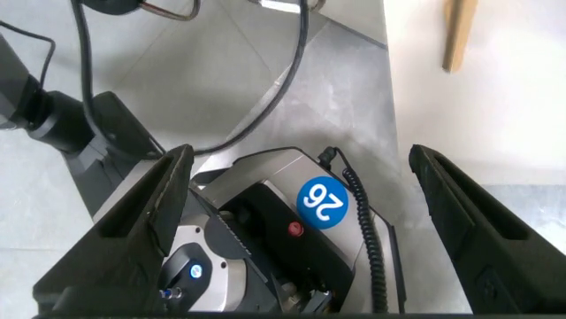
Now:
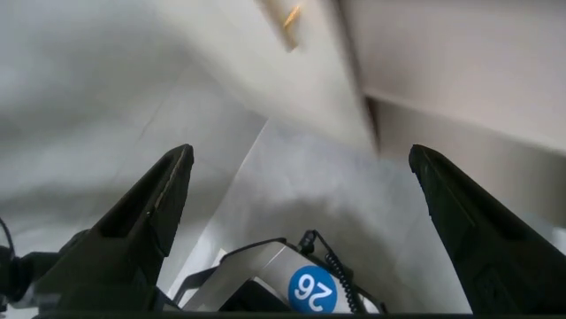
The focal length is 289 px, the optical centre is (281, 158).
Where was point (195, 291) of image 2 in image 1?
[203, 187]
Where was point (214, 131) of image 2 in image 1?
[249, 38]
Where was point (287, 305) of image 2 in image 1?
[294, 211]
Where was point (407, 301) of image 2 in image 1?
[412, 244]
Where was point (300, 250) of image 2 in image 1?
[317, 162]
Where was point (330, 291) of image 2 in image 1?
[341, 204]
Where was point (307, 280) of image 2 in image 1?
[319, 190]
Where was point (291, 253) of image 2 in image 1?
[307, 162]
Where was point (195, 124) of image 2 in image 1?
[231, 23]
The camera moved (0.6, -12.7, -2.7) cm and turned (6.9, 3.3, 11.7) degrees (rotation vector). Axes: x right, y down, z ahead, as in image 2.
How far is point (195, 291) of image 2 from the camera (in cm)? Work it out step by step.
Match in image 1: (203, 187)
Lens distortion: small
With the camera's turn undone = (203, 187) rotated by (-6.9, -3.3, -11.7) degrees = (194, 241)
Parallax in y = 241 − 291 = -50 px
Pixels from centre = 241 − 158 = 83 px
Depth = (focal length × move down − pixels from centre × move ahead) / parallax = (289 × (-12.7) − 83 × (-2.7)) / (-50) = (-3670.3 − (-224.1)) / (-50) = -3446.2 / (-50) = 68.9 cm
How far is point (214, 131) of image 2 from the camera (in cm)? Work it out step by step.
Match in image 1: (249, 38)
Lens distortion: small
With the camera's turn undone = (249, 38) rotated by (-6.9, -3.3, -11.7) degrees = (214, 86)
Parallax in y = 86 − 131 = -45 px
Pixels from centre = 86 − 158 = -72 px
Depth = (focal length × move down − pixels from centre × move ahead) / parallax = (289 × (-12.7) − (-72) × (-2.7)) / (-45) = (-3670.3 − 194.4) / (-45) = -3864.7 / (-45) = 85.9 cm
